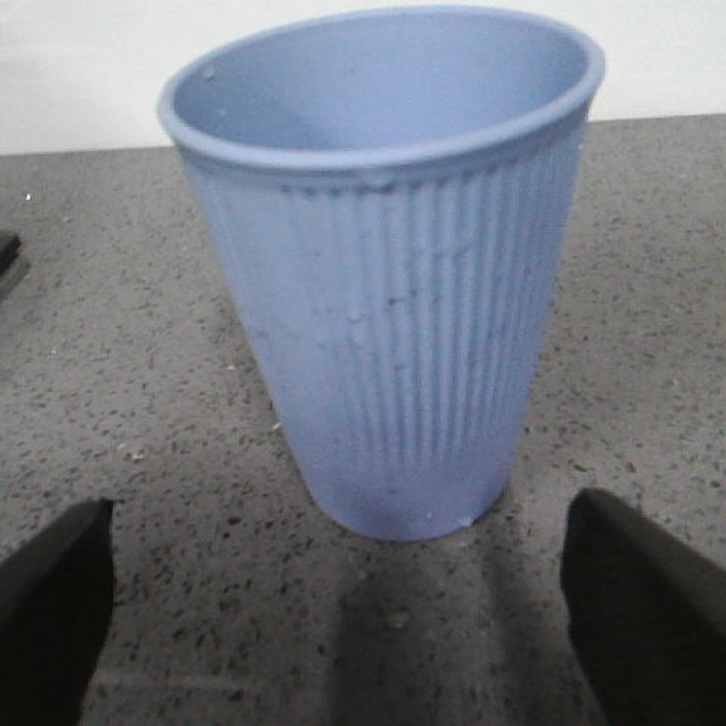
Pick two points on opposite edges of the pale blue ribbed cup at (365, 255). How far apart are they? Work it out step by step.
Actual span: about 6.9 cm
Opposite edges: (206, 218), (547, 298)
Apparent span = sqrt((547 - 206)^2 + (298 - 218)^2) = 350 px
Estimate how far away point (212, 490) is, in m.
0.205
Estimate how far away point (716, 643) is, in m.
0.074
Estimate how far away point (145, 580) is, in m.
0.184
